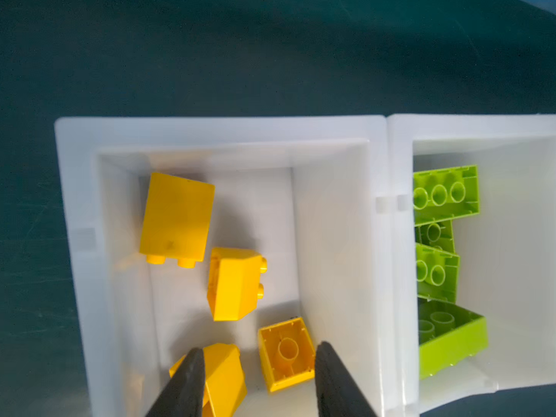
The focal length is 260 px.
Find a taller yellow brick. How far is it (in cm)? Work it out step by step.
Pixel: (178, 214)
Edge pixels: (143, 216), (209, 227)
Span in pixels = sqrt((209 - 143)^2 + (227 - 216)^2) = 67 px
Physical span: about 3.2 cm
Depth = focal length * physical span / span in pixels = 260 * 3.2 / 67 = 12.4 cm
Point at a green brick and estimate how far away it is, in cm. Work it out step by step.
Pixel: (445, 189)
Edge pixels: (442, 168), (448, 219)
Span in pixels = sqrt((448 - 442)^2 + (219 - 168)^2) = 51 px
Physical span: about 3.1 cm
Depth = focal length * physical span / span in pixels = 260 * 3.1 / 51 = 15.8 cm
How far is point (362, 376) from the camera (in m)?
0.118
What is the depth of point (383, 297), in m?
0.107
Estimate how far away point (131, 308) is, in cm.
10.8
